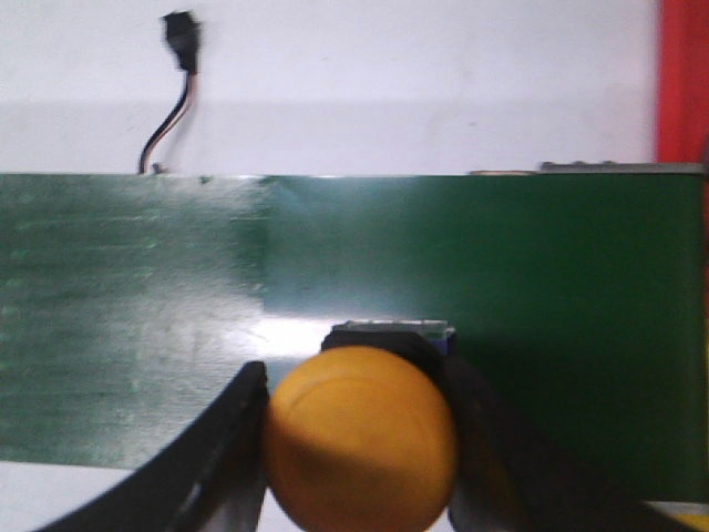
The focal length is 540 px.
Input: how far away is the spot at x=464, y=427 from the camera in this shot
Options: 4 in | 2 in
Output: 4 in
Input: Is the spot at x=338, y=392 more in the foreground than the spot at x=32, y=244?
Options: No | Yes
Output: Yes
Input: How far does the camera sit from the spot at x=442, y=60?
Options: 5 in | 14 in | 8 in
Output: 14 in
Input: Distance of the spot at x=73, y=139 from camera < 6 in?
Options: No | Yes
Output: No
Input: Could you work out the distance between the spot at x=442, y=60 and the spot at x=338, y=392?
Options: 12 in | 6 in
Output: 12 in
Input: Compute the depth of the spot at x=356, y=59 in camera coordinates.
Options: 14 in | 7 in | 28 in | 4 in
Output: 14 in
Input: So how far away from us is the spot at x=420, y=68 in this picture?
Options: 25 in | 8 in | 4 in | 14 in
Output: 14 in
